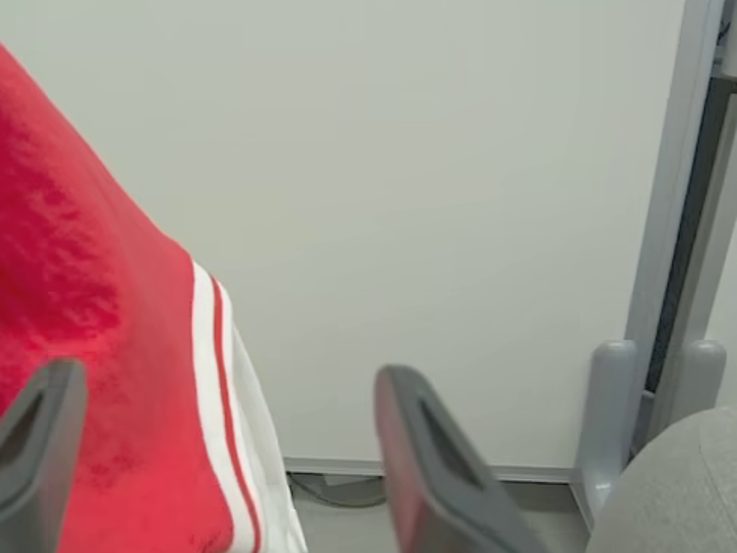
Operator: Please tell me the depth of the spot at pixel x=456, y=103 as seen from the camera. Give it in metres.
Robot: 0.681 metres
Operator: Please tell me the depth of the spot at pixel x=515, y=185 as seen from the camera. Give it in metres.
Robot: 0.712 metres
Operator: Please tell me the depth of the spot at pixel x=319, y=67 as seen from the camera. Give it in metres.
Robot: 0.666 metres
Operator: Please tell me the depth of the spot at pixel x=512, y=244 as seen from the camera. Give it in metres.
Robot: 0.735 metres
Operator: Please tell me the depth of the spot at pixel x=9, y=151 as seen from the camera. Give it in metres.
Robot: 0.136 metres
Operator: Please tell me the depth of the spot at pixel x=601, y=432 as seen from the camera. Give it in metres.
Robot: 0.818 metres
